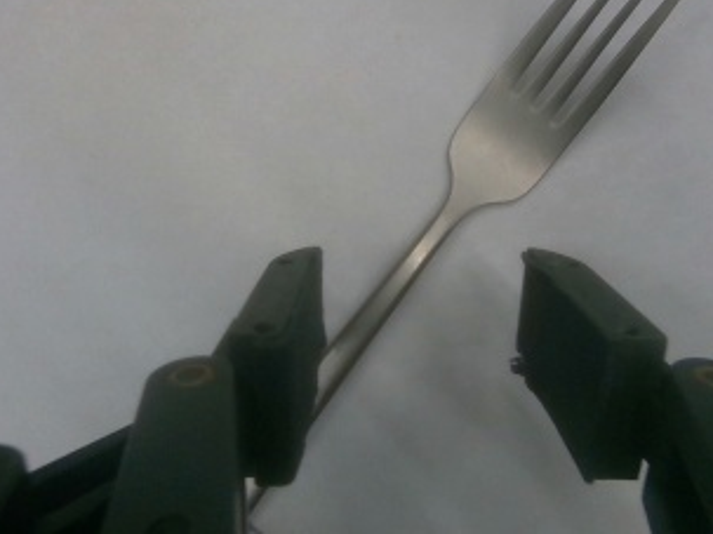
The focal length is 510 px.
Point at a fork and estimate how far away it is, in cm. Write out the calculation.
Location: (521, 128)
Endpoints: (451, 149), (513, 199)
Size in the image = sqrt((513 - 451)^2 + (199 - 149)^2) = 80 px
Actual size: about 1.9 cm
Distance = focal length * actual size / size in the image = 510 * 1.9 / 80 = 12.1 cm
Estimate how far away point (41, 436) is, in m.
0.13
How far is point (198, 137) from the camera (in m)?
0.13
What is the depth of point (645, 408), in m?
0.07
